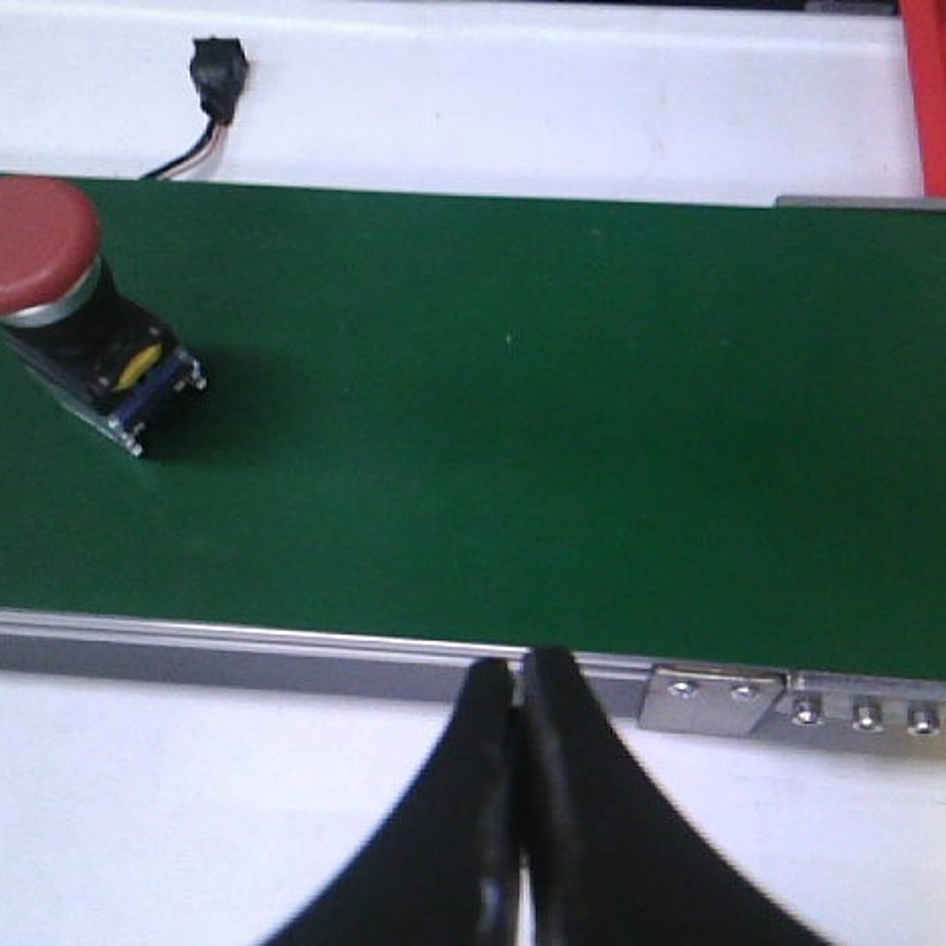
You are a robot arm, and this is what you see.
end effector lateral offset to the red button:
left: 0.113 m
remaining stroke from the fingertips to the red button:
0.124 m
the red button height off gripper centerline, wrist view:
up: 0.038 m
